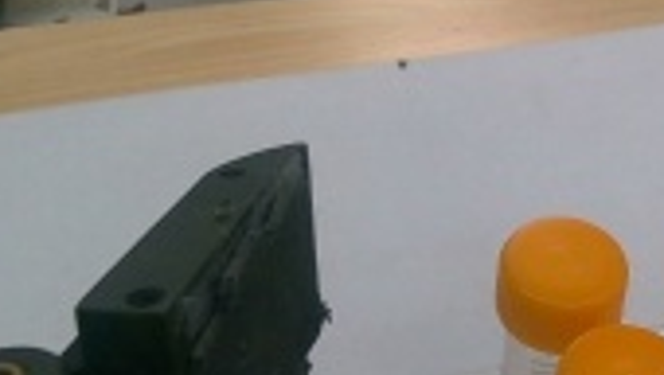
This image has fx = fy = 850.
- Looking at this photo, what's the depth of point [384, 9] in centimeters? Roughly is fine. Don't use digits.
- forty-five centimetres
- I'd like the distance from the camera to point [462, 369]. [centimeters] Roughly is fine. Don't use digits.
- twenty-six centimetres
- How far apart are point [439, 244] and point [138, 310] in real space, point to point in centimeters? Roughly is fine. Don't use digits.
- twenty-four centimetres
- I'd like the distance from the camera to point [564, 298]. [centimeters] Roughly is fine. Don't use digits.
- twelve centimetres
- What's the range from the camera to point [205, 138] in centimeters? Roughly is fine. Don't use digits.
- thirty-five centimetres
